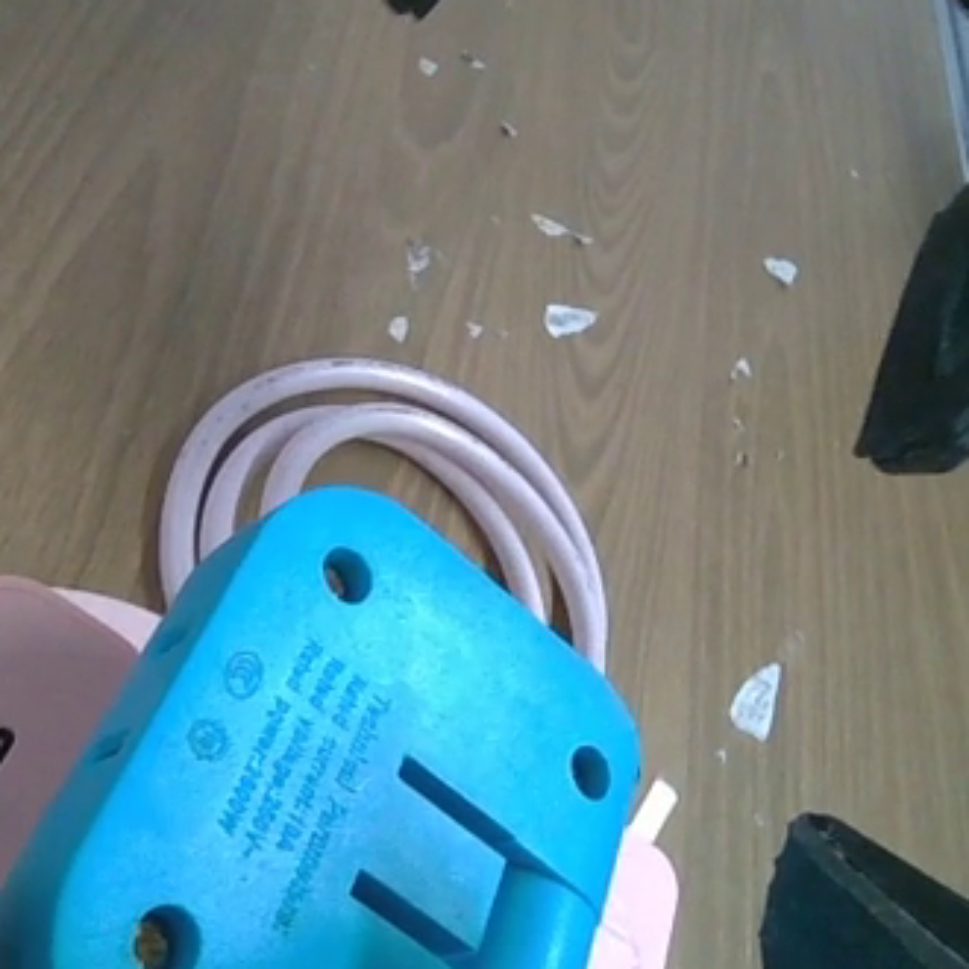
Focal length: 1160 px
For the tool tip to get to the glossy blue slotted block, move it 0.6 centimeters left, 0.1 centimeters down and 0.1 centimeters back.
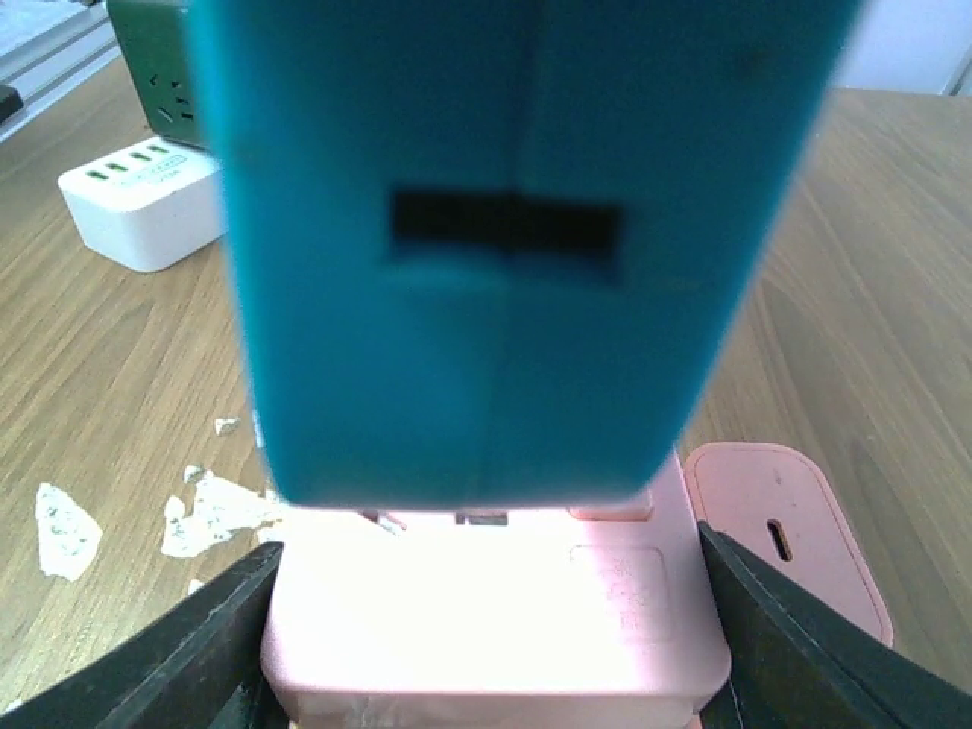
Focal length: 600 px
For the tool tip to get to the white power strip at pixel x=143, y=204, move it 14.1 centimeters left, 2.5 centimeters up and 17.4 centimeters forward.
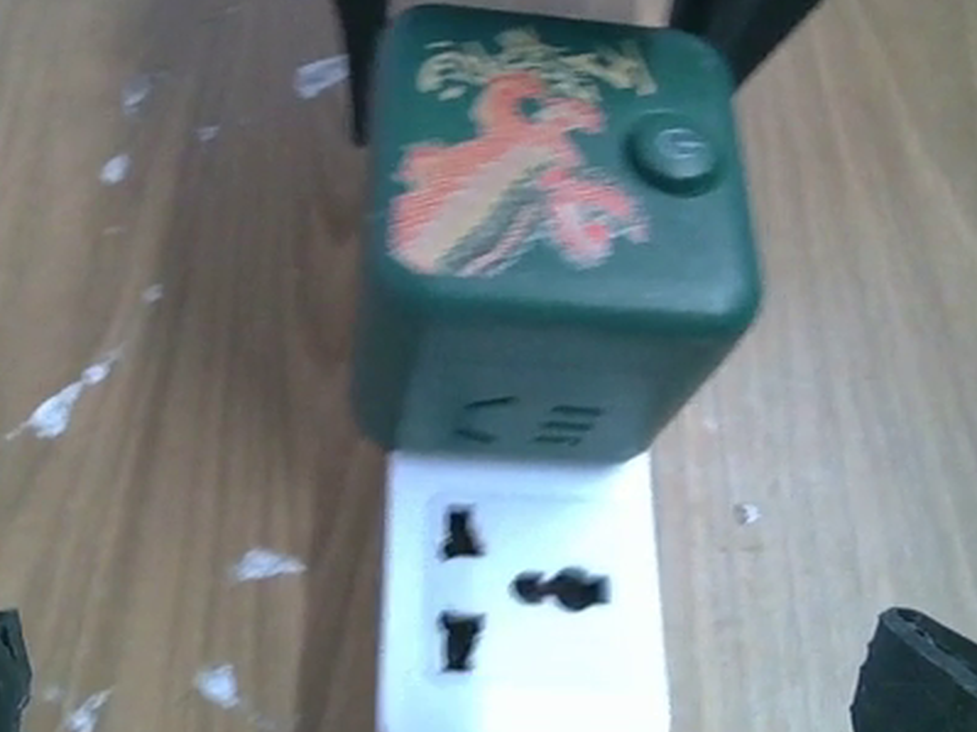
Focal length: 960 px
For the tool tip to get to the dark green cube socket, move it 1.7 centimeters right, 2.5 centimeters up and 5.0 centimeters forward.
